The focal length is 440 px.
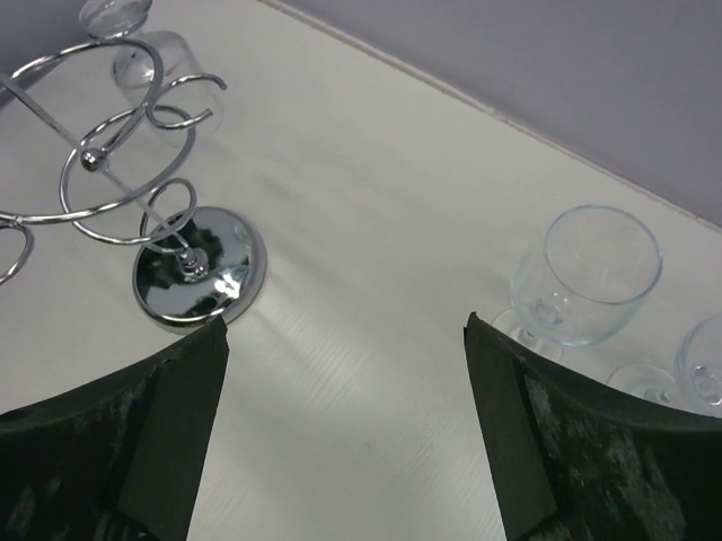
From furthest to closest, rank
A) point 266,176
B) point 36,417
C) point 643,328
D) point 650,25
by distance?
point 266,176
point 643,328
point 650,25
point 36,417

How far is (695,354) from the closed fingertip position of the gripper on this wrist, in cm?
26.7

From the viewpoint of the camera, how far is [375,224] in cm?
49.0

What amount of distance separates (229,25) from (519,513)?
2.403 ft

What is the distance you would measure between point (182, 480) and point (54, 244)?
0.53 meters

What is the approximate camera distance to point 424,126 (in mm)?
536

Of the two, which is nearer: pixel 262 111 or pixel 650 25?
pixel 650 25

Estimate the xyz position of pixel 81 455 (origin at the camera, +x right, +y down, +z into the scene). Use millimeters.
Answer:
(-48, 31, 74)

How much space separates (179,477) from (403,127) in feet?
1.62

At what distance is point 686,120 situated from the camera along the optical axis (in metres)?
0.39

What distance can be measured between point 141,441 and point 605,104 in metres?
0.49

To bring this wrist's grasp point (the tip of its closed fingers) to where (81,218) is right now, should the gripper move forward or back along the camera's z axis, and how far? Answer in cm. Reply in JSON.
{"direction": "forward", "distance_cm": 9.9}

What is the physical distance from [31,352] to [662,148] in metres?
0.69

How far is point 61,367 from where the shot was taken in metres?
0.46

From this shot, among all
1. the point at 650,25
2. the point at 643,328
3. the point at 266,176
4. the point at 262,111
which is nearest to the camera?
the point at 650,25

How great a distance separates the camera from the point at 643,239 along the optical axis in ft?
0.84

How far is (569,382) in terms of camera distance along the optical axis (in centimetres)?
8.9

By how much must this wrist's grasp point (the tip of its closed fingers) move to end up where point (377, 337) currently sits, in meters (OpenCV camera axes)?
(0.019, 0.044, 0.290)

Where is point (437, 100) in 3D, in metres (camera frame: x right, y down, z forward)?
(0.091, -0.215, 0.550)

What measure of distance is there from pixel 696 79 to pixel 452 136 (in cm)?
23.5

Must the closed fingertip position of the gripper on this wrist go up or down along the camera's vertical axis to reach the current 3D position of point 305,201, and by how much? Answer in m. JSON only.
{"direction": "up", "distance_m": 0.102}

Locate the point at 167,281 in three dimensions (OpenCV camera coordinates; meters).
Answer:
(-0.209, 0.009, 0.468)

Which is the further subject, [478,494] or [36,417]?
[478,494]

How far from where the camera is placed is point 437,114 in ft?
1.78

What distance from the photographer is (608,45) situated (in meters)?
0.39

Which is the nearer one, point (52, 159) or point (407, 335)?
point (407, 335)

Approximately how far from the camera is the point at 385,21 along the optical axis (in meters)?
0.56
